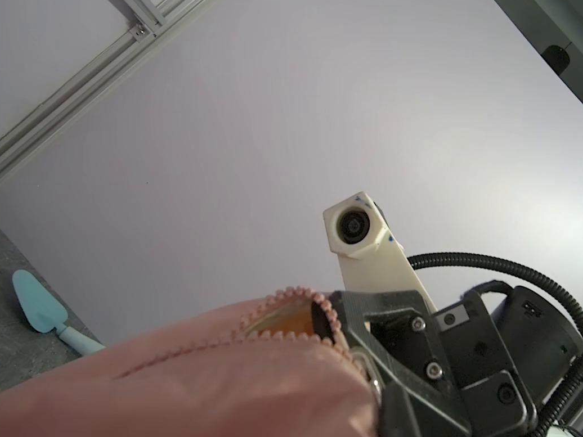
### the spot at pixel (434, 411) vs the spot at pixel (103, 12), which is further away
The spot at pixel (103, 12).

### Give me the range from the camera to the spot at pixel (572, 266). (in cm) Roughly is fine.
67cm.

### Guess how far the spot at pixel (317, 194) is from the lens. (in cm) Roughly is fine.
72cm.

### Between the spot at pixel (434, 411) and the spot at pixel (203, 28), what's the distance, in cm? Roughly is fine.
76cm.

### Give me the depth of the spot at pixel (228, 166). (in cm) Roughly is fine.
73cm.

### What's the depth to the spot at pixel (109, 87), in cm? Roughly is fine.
74cm.

